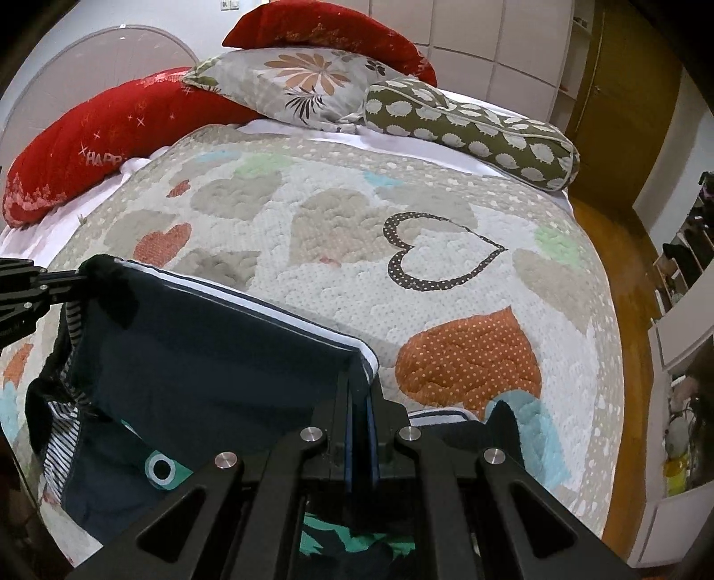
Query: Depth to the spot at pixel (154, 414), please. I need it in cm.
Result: 13.6
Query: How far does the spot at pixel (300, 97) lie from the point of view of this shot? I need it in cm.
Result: 41.3
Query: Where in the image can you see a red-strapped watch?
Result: not found
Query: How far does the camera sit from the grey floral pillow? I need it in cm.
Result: 42.2
